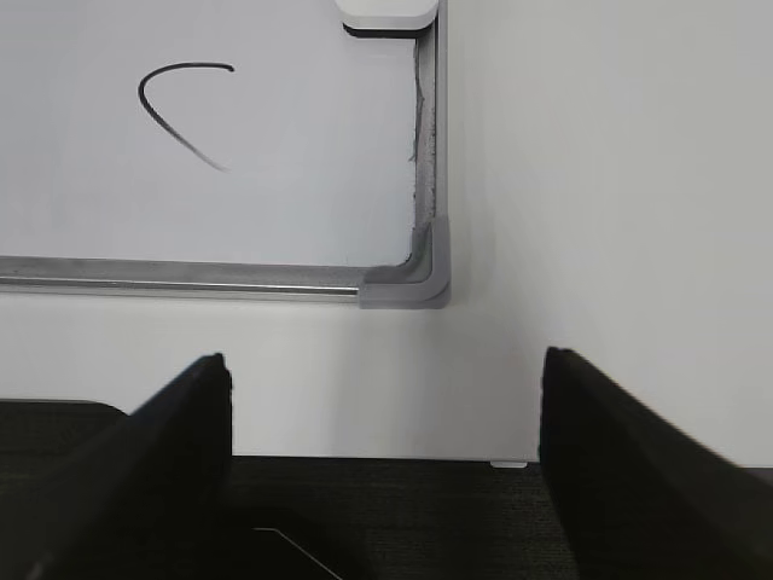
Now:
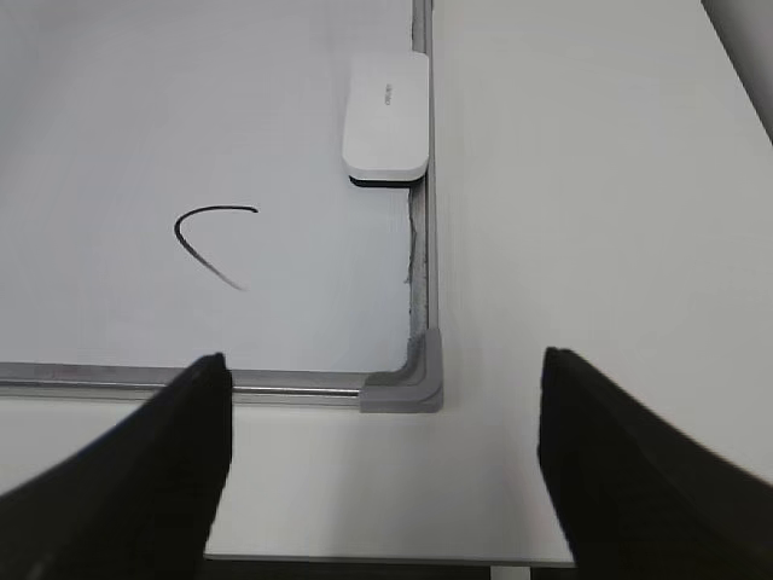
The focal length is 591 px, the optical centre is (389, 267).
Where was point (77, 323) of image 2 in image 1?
[38, 208]
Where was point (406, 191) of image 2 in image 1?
[412, 43]
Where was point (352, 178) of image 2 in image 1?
[346, 26]
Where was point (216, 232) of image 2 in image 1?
[187, 97]
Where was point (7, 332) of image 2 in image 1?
out of view
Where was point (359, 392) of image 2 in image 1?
[358, 290]
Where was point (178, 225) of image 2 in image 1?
[142, 88]
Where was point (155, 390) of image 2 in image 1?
[132, 287]
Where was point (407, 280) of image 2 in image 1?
[412, 158]
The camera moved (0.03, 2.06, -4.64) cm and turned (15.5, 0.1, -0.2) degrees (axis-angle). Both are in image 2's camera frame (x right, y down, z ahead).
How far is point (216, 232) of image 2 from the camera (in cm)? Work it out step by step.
Same point in image 1: (187, 97)
Lens distortion: small
With the camera's turn undone = (187, 97) rotated by (-15.5, -0.1, 0.2) degrees = (194, 261)
Parallax in y = 261 − 232 = 29 px
Pixels from centre = 261 − 267 = -6 px
Depth = (focal length × move down − pixels from centre × move ahead) / parallax = (591 × 2.06 − (-6) × (-4.64)) / 29 = (1217.46 − 27.84) / 29 = 1189.62 / 29 = 41.0 cm
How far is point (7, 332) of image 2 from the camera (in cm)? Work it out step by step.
Same point in image 1: out of view, so can't triangulate
Estimated depth ≈ 36.2 cm
